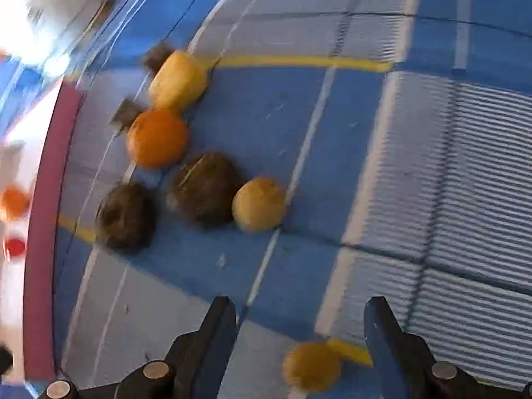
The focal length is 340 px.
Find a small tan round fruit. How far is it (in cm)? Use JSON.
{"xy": [258, 205], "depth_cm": 16.4}
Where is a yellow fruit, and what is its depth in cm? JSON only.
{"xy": [181, 80], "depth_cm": 21.2}
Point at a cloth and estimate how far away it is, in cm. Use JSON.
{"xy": [501, 122], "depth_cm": 15.3}
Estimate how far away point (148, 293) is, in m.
0.192
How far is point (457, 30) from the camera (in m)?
0.177
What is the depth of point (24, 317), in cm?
18.6
